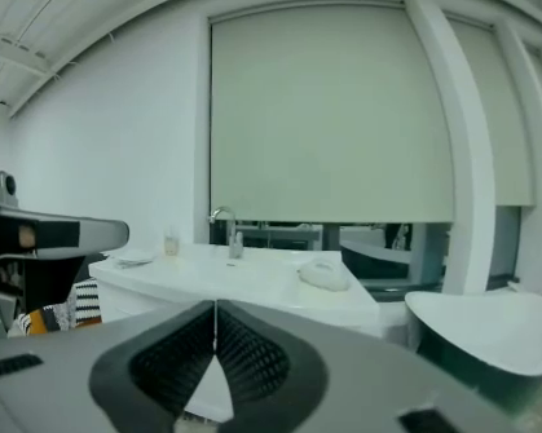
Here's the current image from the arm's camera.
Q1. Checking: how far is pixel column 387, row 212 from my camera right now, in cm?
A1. The depth is 111.0 cm.

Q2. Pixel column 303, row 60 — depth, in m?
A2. Maybe 1.067 m.

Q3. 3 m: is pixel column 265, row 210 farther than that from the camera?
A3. no

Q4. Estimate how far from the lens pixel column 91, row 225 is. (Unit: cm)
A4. 10.7 cm, roughly.

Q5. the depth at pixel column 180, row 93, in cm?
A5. 97.3 cm.

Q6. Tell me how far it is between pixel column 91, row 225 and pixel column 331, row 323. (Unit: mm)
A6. Best guess: 550 mm.

